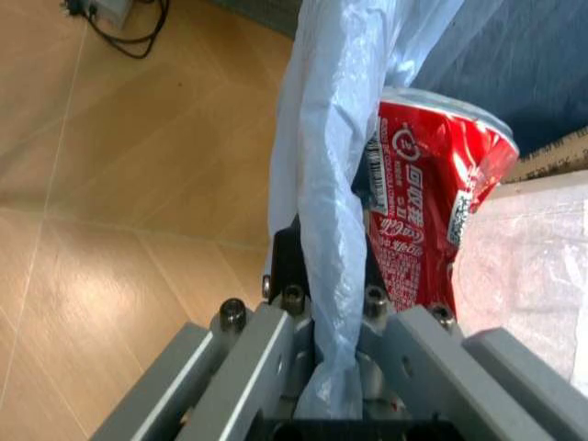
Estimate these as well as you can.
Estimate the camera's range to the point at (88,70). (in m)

0.795 metres.

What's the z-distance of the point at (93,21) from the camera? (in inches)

That's 32.1 inches.

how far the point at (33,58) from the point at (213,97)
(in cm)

About 44.7 centimetres.

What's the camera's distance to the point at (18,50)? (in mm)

The camera is 746 millimetres from the point at (18,50).

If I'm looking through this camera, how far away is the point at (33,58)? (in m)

The camera is 0.754 metres from the point at (33,58).

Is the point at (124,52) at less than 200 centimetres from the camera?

yes

